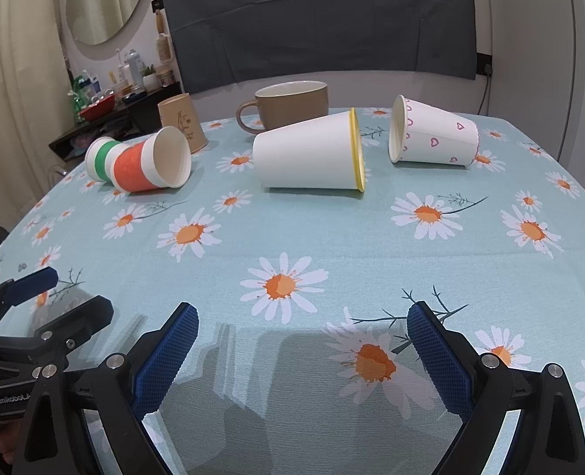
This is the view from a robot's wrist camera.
What's the distance from my viewpoint to the surface at (356, 409)? Reply in plain English.

Estimated at 10.5 cm.

Could you estimate how far the surface at (450, 132) is from the camera? Reply in plain English.

The surface at (450, 132) sits about 21.4 cm away.

which of the surface at (171, 280) and the surface at (226, 41) does the camera see from farther away
Reply in plain English.

The farther one is the surface at (226, 41).

what depth is the surface at (398, 435) at
Reply in plain English.

Close to 9.1 cm.

Tell me how far into the scene the surface at (373, 274) sits, measured from the camera. Reply in plain English.

Somewhere near 16.4 cm.

Looking at this photo, what's the depth of the surface at (311, 289)? Reply in plain English.

The camera is 16.2 cm from the surface at (311, 289).

